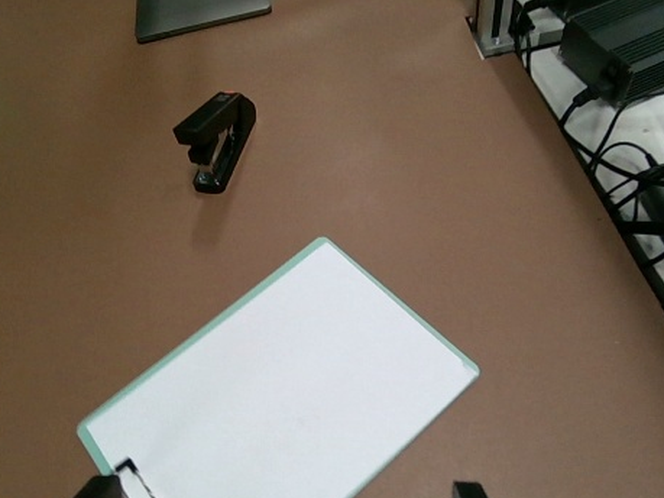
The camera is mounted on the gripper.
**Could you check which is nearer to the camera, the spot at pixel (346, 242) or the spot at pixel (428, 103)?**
the spot at pixel (346, 242)

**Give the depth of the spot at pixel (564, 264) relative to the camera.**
0.548 metres

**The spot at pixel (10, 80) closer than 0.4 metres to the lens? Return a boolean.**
false

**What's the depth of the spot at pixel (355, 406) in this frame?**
0.487 metres

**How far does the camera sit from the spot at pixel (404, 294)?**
0.551 metres

